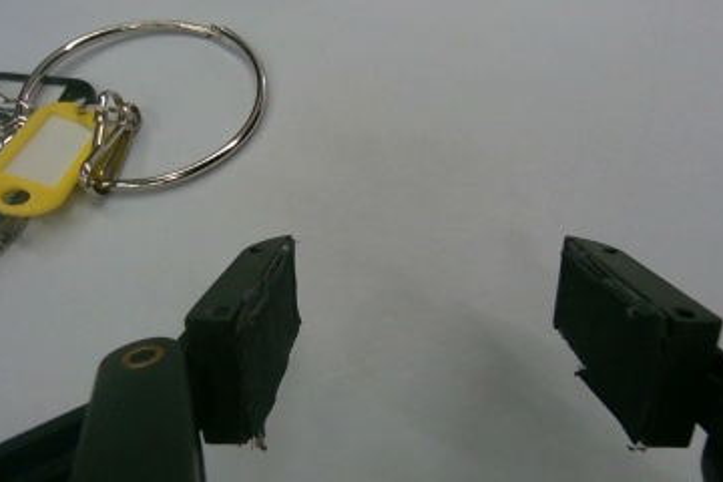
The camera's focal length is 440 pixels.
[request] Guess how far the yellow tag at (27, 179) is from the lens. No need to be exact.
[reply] 0.13 m
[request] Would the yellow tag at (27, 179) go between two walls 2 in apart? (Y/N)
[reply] Y
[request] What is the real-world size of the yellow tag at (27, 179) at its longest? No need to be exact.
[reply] 0.05 m
